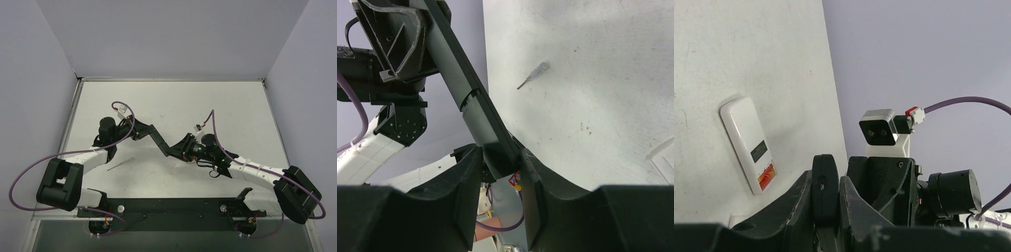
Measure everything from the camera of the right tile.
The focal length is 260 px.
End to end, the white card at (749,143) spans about 12.8 cm.
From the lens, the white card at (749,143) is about 33.0 cm away.
